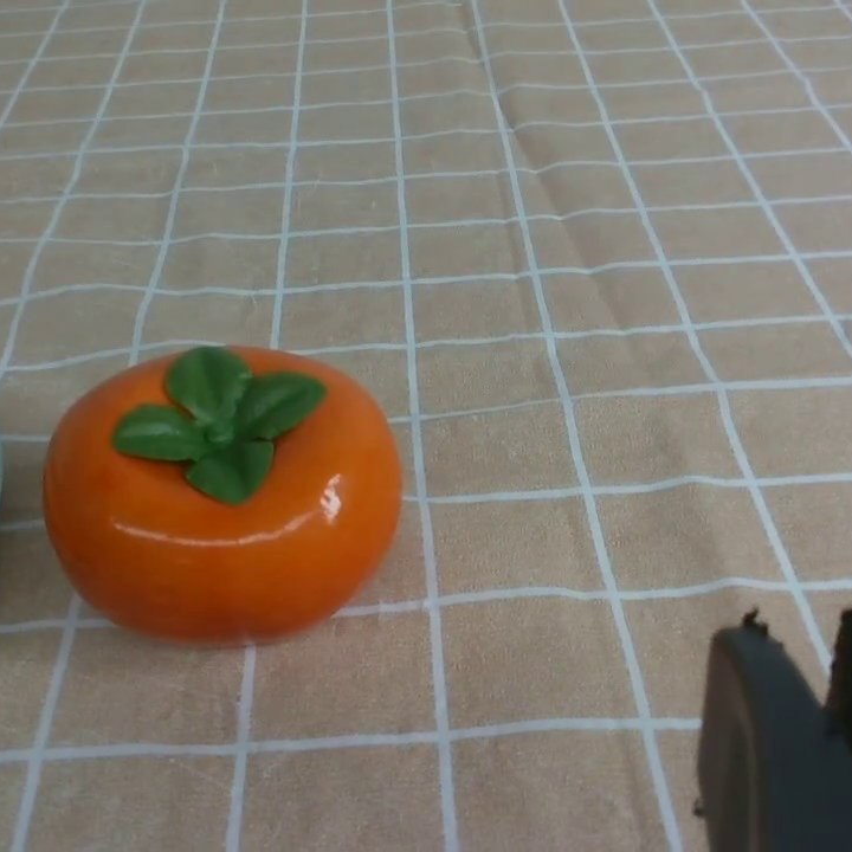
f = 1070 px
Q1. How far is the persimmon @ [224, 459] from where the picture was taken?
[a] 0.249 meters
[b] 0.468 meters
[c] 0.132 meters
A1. [a]

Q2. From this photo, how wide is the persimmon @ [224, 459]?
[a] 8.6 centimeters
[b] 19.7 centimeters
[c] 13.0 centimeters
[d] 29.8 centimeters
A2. [a]

